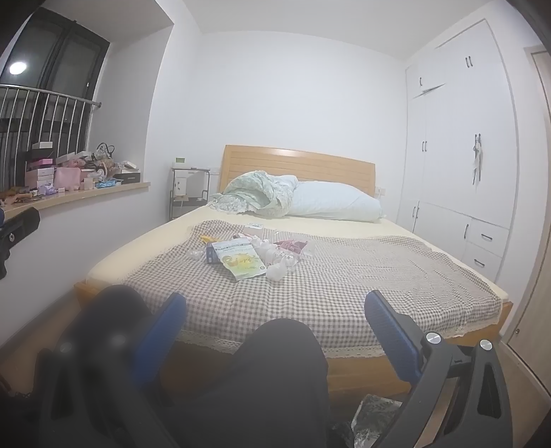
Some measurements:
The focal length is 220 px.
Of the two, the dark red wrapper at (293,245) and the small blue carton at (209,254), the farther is the dark red wrapper.
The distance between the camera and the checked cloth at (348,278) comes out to 0.684m.
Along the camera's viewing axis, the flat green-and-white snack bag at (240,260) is 0.637m out.
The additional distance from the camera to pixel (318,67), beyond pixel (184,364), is 1.654m.
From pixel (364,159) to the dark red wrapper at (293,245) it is 2.024m.
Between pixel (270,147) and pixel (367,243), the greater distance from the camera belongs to pixel (270,147).
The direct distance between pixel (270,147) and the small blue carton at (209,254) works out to 1.910m.
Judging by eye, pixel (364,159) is 2.346m from the camera.
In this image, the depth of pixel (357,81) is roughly 2.135m.
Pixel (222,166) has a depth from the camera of 2.291m.
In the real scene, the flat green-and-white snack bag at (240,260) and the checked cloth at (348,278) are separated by 0.360m, point to point.
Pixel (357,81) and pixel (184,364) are 2.994m apart.
